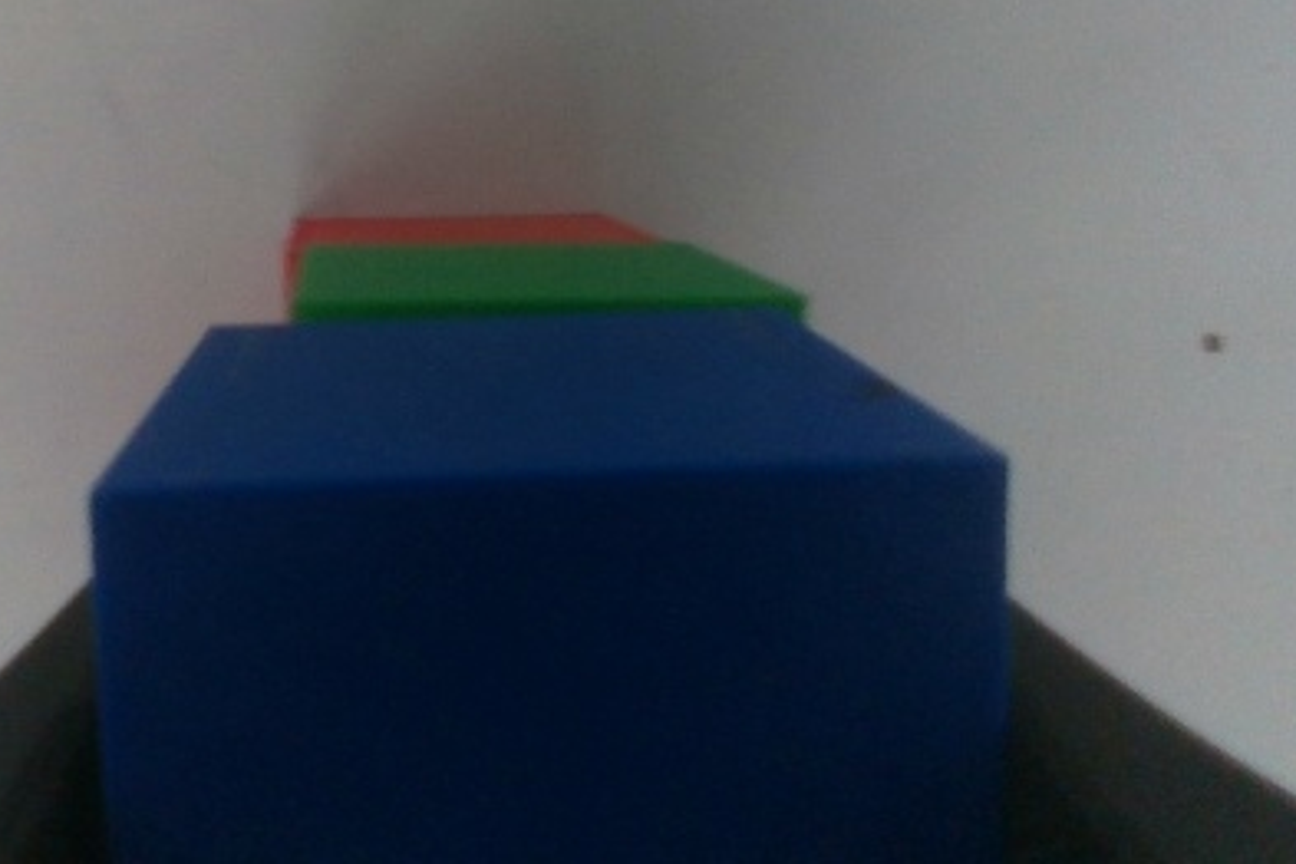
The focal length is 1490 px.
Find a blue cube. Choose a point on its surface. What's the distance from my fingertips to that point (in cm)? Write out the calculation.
Where the fingertips would meet: at (523, 659), depth ~ 11.9 cm
Blue cube: at (552, 568), depth ~ 8.8 cm
Ahead = object depth - fingertip depth = 8.8 - 11.9 = -3.1 cm
Right of the fingertips ~ 0.1 cm
Down from the fingertips ~ -1.4 cm
Straight-line distance = sqrt(ahead**2 + right**2 + down**2) = sqrt((-3.1)**2 + 0.1**2 + (-1.4)**2) = 3.4 cm
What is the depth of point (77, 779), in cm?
8.9
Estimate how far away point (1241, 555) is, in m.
0.261
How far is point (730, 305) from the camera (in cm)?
15.6
